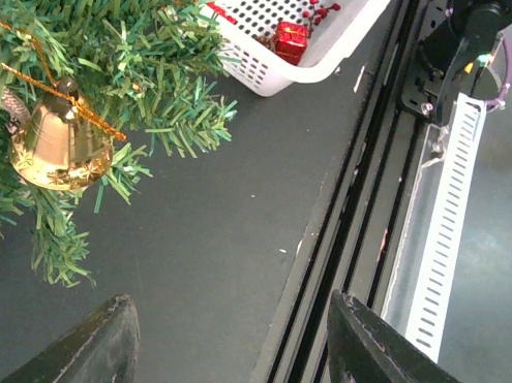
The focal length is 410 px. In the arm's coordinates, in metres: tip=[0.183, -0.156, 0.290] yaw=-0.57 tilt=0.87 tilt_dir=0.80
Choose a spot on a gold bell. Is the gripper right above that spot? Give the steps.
Gold bell: at (60, 151)
Going straight down, the gripper lands at: (164, 341)
Gap right in the image: about -0.054 m
Gap up in the image: about 0.055 m
Image right, in the arm's axes = (cos(yaw), sin(yaw)) = (cos(-0.57), sin(-0.57)) = (0.842, -0.540)
Image up, in the arm's axes = (-sin(yaw), cos(yaw)) = (0.540, 0.842)
Move = gap right * image right + gap up * image up = -0.054 * (0.842, -0.540) + 0.055 * (0.540, 0.842) = (-0.016, 0.075) m
Target = tip + move = (0.183, -0.156) + (-0.016, 0.075) = (0.167, -0.081) m
Distance to move = sqrt((-0.016)^2 + 0.075^2) = 0.077 m
Lined up (within 0.02 m)? 0.077 >= 0.02, so no
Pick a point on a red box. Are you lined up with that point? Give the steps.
Red box: at (290, 39)
Going straight down, the gripper lands at: (164, 341)
Gap right in the image: about 0.110 m
Gap up in the image: about 0.307 m
Image right, in the arm's axes = (cos(yaw), sin(yaw)) = (cos(-0.57), sin(-0.57)) = (0.842, -0.540)
Image up, in the arm's axes = (-sin(yaw), cos(yaw)) = (0.540, 0.842)
Move = gap right * image right + gap up * image up = 0.110 * (0.842, -0.540) + 0.307 * (0.540, 0.842) = (0.258, 0.199) m
Target = tip + move = (0.183, -0.156) + (0.258, 0.199) = (0.441, 0.043) m
Distance to move = sqrt(0.258^2 + 0.199^2) = 0.326 m
Lined up (within 0.02 m)? 0.326 >= 0.02, so no
